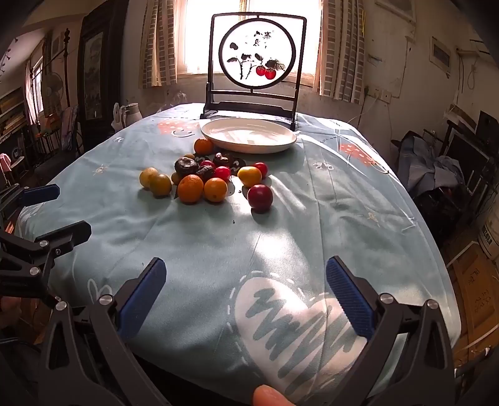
Planning a pinch grasp on the stray orange located at [215, 186]: how wide is it?
A: 0.016 m
B: 0.036 m
C: 0.010 m
D: 0.024 m
B
At what distance from the camera does the stray orange located at [215, 186] appear?
A: 0.414 m
B: 0.290 m
B
How far is the white plate from me, looking through this camera?
A: 0.842 m
B: 0.331 m
C: 0.528 m
C
